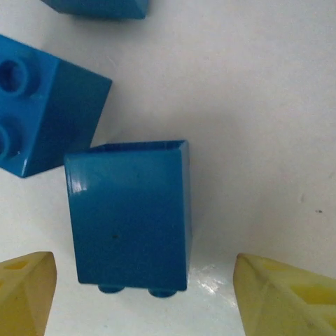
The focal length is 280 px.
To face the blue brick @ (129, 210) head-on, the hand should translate 0cm left and 3cm up.
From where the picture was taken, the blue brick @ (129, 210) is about 7cm away.
